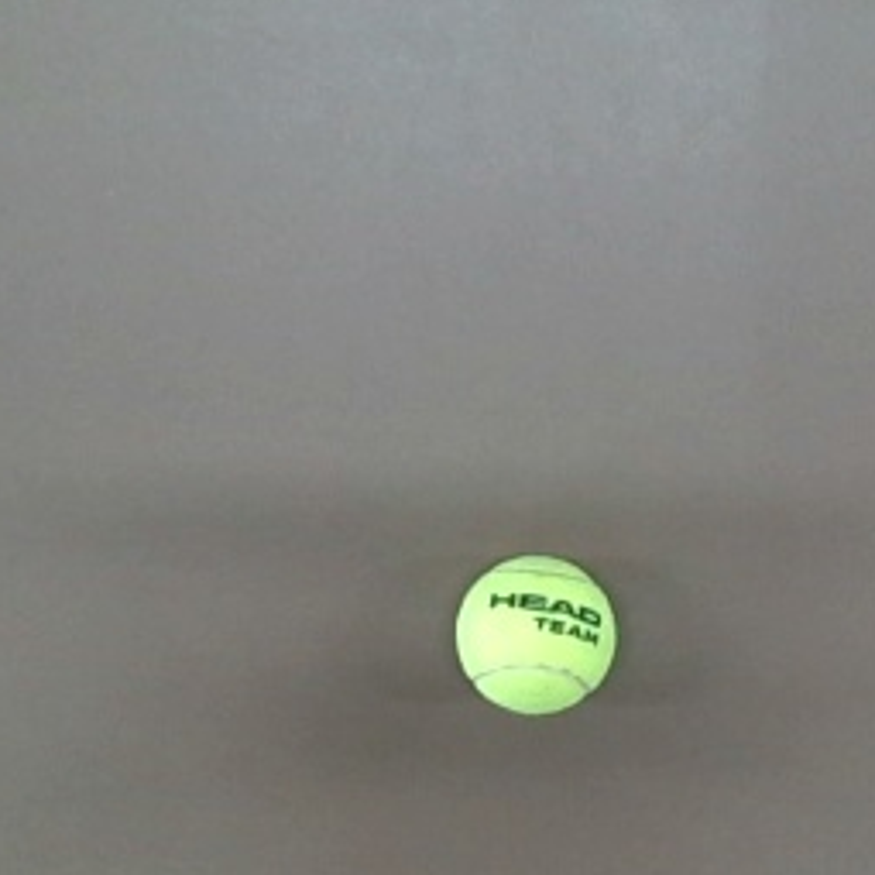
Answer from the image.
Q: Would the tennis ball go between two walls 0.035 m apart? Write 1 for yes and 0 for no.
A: 0
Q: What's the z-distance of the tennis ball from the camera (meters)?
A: 0.533 m
